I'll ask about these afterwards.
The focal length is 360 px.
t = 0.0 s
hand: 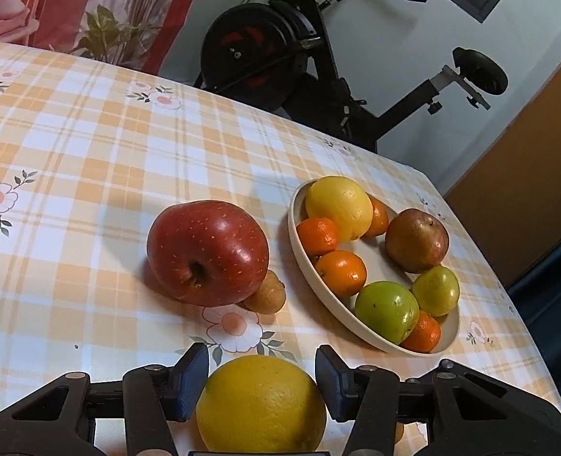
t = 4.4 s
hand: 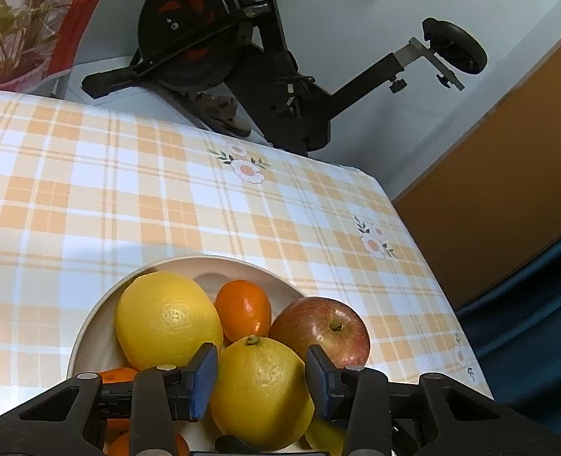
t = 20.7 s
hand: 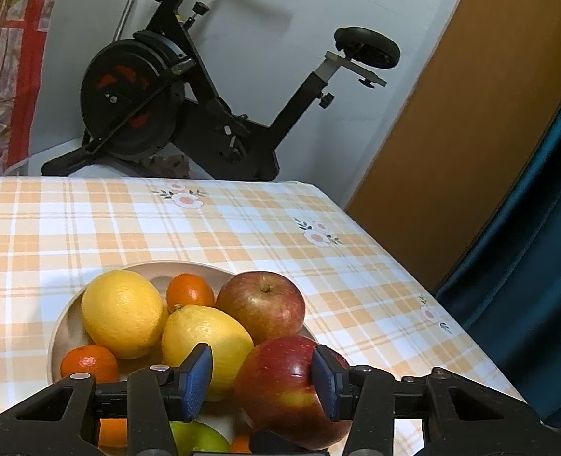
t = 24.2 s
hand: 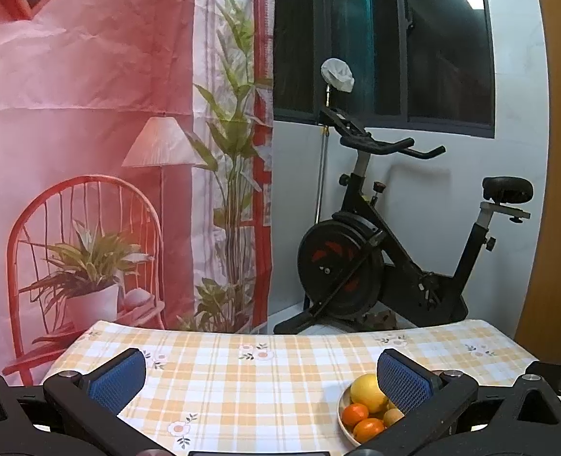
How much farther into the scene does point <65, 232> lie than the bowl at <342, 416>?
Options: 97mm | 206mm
206mm
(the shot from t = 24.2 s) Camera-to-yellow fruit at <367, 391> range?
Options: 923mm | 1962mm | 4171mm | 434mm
434mm
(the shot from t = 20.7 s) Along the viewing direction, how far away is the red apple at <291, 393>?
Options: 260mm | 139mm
139mm
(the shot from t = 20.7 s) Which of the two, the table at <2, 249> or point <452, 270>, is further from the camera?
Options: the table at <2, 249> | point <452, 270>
point <452, 270>
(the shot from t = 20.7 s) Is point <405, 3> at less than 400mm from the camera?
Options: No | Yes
No
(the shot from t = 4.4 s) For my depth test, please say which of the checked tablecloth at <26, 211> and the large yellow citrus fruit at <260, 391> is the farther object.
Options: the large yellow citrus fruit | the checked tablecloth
the checked tablecloth
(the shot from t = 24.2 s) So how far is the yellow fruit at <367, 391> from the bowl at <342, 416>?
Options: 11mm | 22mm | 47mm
47mm
